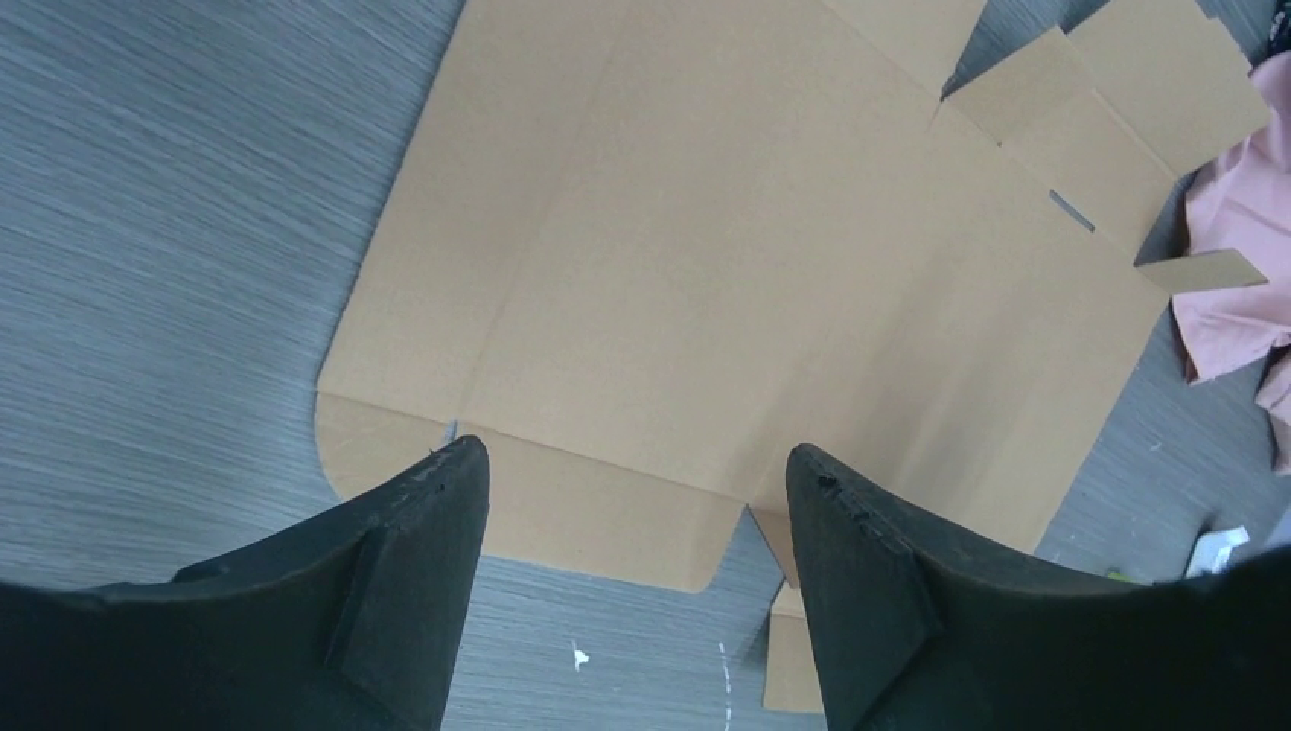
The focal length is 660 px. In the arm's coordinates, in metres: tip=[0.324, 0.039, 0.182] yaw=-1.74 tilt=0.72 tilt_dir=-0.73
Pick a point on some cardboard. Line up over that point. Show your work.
Cardboard: at (728, 255)
Where the gripper would land: (480, 316)
Gap right in the image ≈ 0.126 m
Gap up in the image ≈ 0.022 m
Image right, in the arm's axes = (cos(yaw), sin(yaw)) = (cos(-1.74), sin(-1.74)) = (-0.168, -0.986)
Image up, in the arm's axes = (-sin(yaw), cos(yaw)) = (0.986, -0.168)
Move = gap right × image right + gap up × image up = 0.126 × (-0.168, -0.986) + 0.022 × (0.986, -0.168) = (0.001, -0.128) m
Goal = tip + move = (0.324, 0.039) + (0.001, -0.128) = (0.325, -0.089) m
Distance to move = √(0.001² + (-0.128)²) = 0.128 m
Already lined up (within 0.02 m)? 0.128 ≥ 0.02, so no
